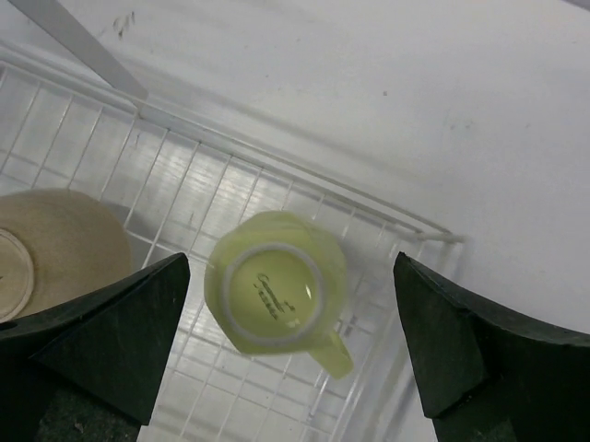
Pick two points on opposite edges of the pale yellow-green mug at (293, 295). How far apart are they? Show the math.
True size ≈ 6.6 cm
Edges: (207, 302), (346, 291)
Size in the image = sqrt((346 - 207)^2 + (302 - 291)^2) = 139 px
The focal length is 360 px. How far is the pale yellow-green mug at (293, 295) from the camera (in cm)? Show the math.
Distance = focal length * true size / size in the image = 360 * 6.6 / 139 = 17.1 cm
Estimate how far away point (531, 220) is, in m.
0.329
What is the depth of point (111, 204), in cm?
32.1
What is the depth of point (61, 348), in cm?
7.3
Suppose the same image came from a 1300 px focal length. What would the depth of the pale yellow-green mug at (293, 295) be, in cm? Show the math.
Distance = focal length * true size / size in the image = 1300 * 6.6 / 139 = 61.7 cm
